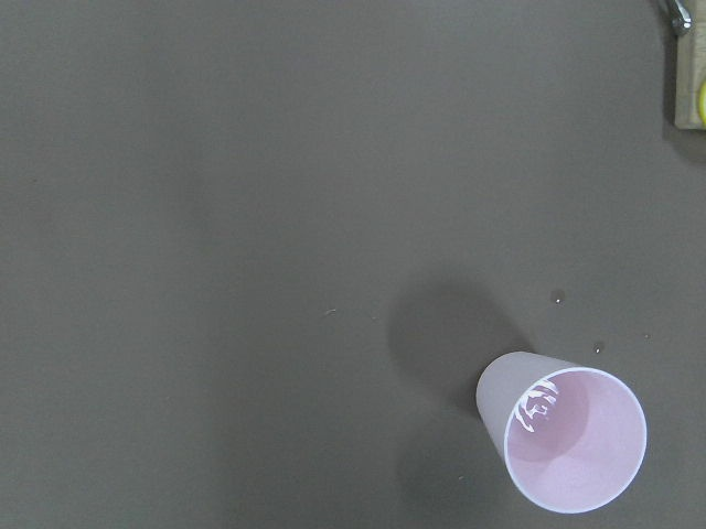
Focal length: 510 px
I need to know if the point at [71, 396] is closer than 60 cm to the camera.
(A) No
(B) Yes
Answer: B
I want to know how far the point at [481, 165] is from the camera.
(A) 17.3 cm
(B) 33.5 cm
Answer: B
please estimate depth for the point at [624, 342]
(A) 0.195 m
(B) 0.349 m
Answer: B
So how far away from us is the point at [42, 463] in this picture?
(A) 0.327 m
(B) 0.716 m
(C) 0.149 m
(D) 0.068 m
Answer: A
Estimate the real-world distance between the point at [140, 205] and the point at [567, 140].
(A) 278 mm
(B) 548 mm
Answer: A
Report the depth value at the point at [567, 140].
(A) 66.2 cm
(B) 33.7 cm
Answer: B
